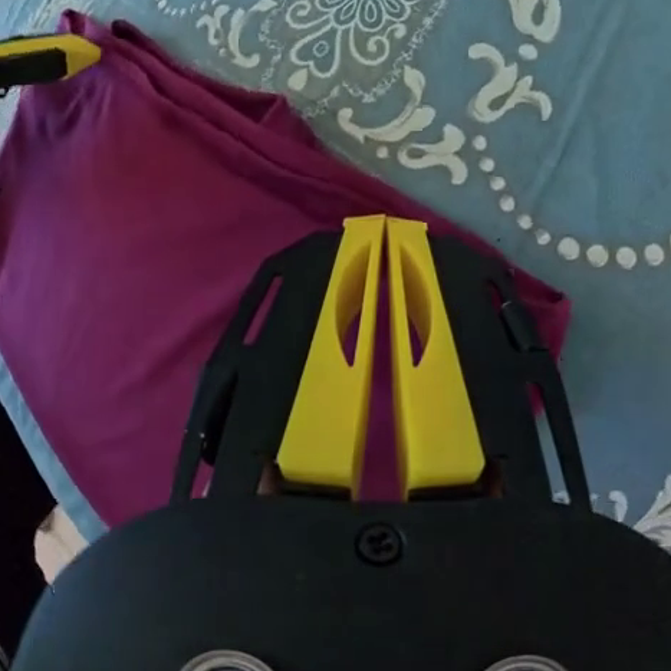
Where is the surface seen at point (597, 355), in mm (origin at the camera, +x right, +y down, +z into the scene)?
(126, 16, 173)

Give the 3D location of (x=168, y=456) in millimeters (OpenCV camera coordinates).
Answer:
(-118, 90, 278)

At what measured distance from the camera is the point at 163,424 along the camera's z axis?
27.6cm

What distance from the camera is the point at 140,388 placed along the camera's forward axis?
281 mm

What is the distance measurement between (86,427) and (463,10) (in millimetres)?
413

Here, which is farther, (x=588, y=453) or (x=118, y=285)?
(x=118, y=285)

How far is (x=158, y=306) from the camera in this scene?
266mm

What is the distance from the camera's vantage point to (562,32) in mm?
153

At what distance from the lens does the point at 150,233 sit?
0.264m

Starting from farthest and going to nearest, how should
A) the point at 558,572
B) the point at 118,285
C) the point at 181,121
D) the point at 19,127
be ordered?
the point at 19,127 → the point at 118,285 → the point at 181,121 → the point at 558,572

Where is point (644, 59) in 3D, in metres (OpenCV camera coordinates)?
(0.165, -0.137, 0.138)

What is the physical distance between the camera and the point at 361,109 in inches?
8.04

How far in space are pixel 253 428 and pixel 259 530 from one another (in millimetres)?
21

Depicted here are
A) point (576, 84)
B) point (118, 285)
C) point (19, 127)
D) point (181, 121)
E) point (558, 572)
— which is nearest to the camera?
point (558, 572)

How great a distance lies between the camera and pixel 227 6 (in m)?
0.230

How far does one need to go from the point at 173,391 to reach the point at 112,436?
86 mm

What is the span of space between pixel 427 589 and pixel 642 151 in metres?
0.212

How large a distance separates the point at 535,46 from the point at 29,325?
472 mm

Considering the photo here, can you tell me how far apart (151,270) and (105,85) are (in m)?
0.184

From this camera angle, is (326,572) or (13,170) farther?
(13,170)

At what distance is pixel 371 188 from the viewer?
0.642 ft

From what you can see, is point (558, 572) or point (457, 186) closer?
point (558, 572)

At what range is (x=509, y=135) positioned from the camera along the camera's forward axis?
176 millimetres
